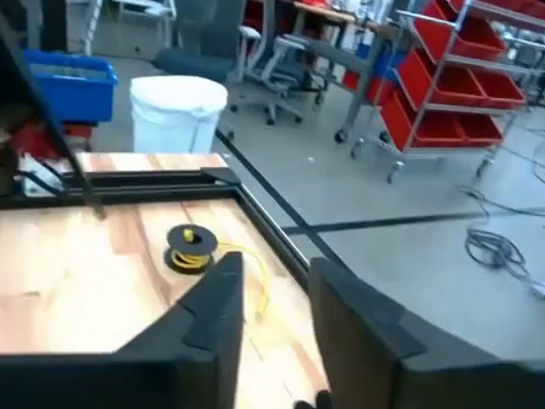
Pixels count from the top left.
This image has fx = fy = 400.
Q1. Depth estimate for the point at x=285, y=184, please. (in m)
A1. 2.58

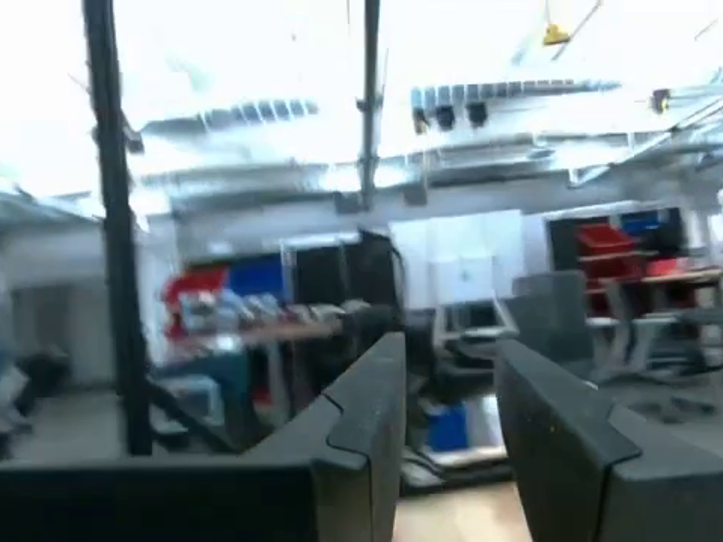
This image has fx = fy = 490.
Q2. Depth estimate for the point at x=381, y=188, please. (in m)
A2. 5.37

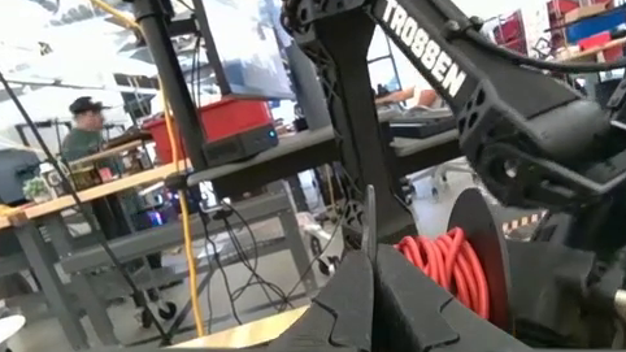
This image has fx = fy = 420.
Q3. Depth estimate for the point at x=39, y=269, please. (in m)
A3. 2.23

